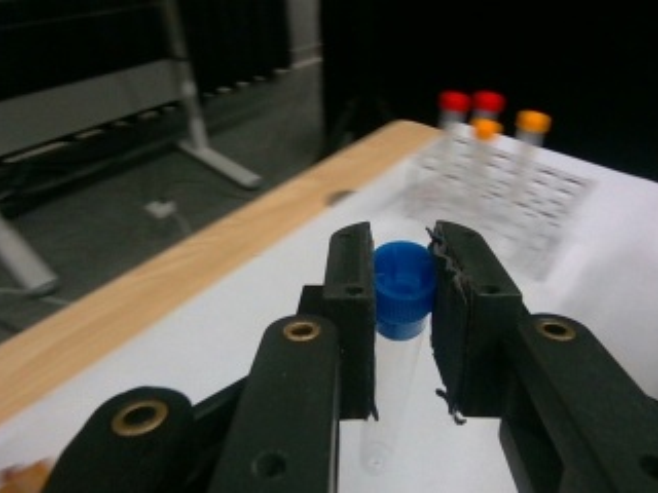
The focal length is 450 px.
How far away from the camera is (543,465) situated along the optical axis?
0.209 feet

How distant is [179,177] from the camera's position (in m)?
1.758

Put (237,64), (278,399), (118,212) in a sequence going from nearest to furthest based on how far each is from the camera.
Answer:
(278,399), (118,212), (237,64)

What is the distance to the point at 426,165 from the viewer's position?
0.431 metres

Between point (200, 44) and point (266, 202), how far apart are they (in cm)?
194.4

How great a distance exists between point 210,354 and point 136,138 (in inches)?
74.68

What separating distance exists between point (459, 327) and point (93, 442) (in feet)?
0.188

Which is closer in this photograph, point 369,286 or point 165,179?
point 369,286

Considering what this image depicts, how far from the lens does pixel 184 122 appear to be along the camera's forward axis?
2.143 m

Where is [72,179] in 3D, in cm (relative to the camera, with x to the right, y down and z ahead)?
(-96.7, -25.3, 175.7)

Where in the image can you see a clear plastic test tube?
(397,309)

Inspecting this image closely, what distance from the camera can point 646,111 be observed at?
2.926 ft

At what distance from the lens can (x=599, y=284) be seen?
1.285 ft

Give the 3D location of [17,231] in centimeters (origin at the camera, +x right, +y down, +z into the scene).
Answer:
(-101.6, -5.0, 152.5)

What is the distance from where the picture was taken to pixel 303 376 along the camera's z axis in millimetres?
62

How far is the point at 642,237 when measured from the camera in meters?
0.441

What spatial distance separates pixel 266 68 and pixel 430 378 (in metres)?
2.483

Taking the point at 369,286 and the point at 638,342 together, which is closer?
the point at 369,286

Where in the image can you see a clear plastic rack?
[515,202]
